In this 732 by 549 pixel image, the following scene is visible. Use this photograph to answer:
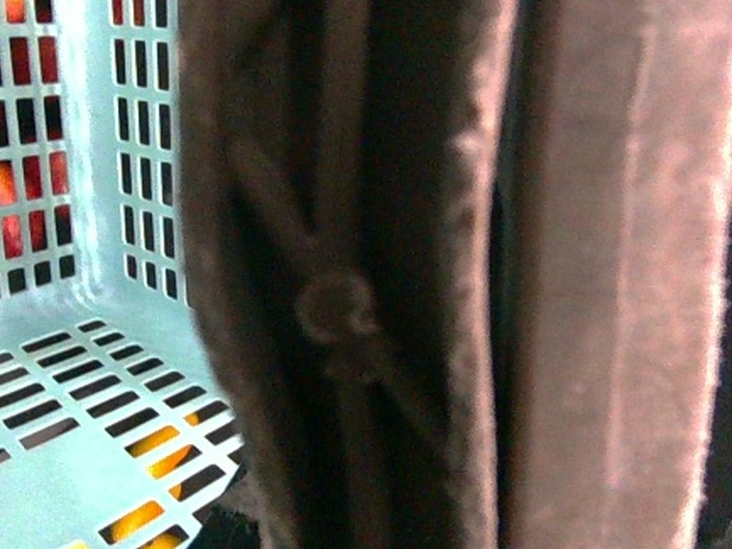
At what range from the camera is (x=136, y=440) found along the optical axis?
0.865ft

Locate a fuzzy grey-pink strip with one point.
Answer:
(646, 233)

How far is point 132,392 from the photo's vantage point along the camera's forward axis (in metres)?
0.291

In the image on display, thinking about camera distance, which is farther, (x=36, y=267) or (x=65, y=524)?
(x=36, y=267)

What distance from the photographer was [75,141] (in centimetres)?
32.2

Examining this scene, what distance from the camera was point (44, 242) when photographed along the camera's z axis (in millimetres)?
332

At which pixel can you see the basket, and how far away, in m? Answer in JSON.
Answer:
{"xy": [90, 98], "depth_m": 0.319}

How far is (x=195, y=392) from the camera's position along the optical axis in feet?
0.969

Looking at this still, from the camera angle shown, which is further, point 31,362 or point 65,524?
point 31,362

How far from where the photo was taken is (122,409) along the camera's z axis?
0.281 metres

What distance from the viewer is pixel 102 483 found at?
240 mm

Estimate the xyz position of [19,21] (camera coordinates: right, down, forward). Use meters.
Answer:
(-0.157, -0.115, 0.290)

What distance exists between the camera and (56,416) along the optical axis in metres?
0.273

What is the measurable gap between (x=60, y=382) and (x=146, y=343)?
1.74 inches

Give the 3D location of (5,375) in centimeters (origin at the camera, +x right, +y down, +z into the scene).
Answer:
(-16.4, 4.6, 29.5)

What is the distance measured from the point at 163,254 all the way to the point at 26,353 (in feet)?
0.264

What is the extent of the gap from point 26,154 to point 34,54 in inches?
1.83

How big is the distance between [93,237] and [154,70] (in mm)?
95
